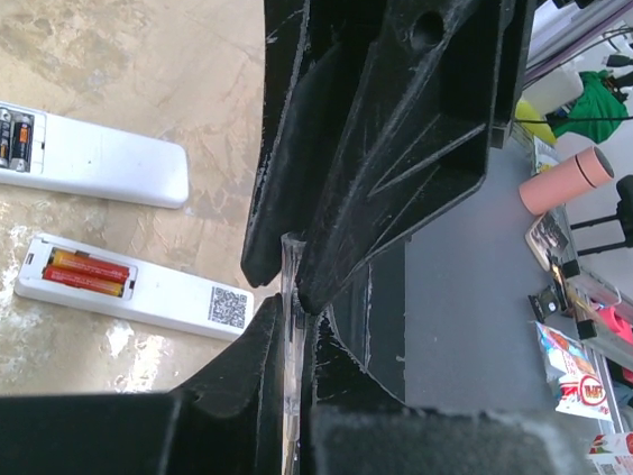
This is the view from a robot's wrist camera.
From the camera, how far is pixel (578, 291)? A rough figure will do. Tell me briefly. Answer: The depth is 72 centimeters.
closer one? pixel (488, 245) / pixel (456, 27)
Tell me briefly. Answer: Should be pixel (456, 27).
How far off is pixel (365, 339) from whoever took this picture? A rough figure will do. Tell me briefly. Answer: Its depth is about 40 centimeters.
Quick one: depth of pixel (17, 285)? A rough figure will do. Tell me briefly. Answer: About 25 centimeters from the camera.
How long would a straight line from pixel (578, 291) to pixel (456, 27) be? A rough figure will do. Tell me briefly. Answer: They're about 75 centimeters apart.
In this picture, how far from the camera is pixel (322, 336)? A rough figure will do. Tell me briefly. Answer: 11 centimeters.
